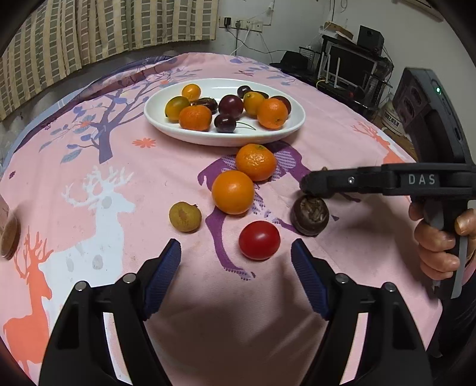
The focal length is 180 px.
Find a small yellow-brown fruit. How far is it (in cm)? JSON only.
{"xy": [185, 216], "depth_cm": 13.8}
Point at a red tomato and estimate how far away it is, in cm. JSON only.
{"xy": [259, 240], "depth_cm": 12.5}
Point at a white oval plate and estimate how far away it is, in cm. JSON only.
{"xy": [226, 139], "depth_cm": 18.7}
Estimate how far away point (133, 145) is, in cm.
21.4
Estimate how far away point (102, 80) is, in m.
0.334
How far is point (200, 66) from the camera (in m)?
0.529
